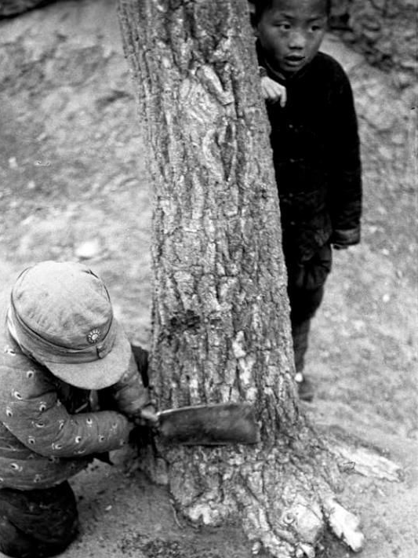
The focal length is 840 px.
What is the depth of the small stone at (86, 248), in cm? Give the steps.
Edges: (75, 249), (100, 249)
Actual span ≈ 13.6 cm
Span in the image = 100 - 75 = 25 px
Distance from the camera = focal length · actual span / span in the image = 840 · 13.6 / 25 = 457.0 cm
